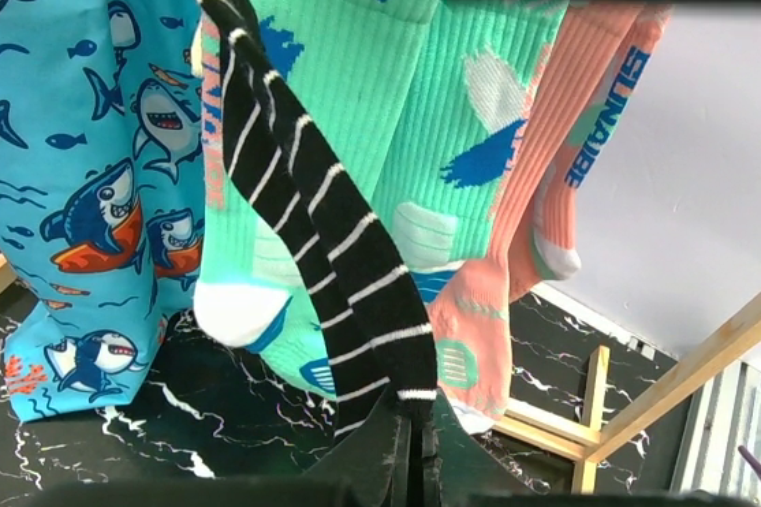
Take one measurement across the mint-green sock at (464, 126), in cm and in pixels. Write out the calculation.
Real size ≈ 5.7 cm
Opposite edges: (404, 106), (516, 143)
Size in the image = √((516 − 404)² + (143 − 106)²) = 118 px
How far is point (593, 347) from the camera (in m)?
0.631
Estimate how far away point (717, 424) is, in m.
0.610
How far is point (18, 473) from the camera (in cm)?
41.9
